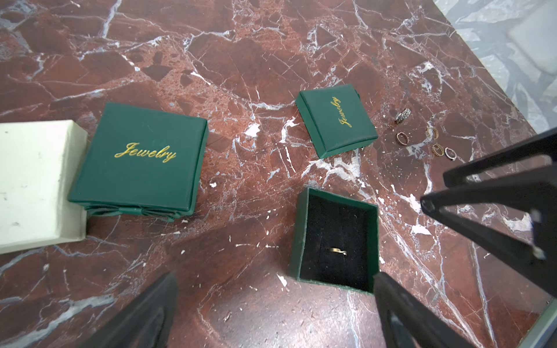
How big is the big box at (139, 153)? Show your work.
Actual size ~ 8.8 cm
Edge pixels: (129, 213), (148, 109)
Size in the image = sqrt((148 - 129)**2 + (213 - 109)**2) = 106 px
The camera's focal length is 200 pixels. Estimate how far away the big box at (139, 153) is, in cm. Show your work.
Distance from the camera = focal length * actual size / size in the image = 200 * 8.8 / 106 = 16.6 cm
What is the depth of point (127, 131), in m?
0.17
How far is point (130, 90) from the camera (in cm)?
21.7
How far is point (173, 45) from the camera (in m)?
0.25
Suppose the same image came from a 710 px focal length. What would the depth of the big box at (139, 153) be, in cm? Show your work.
Distance from the camera = focal length * actual size / size in the image = 710 * 8.8 / 106 = 58.9 cm
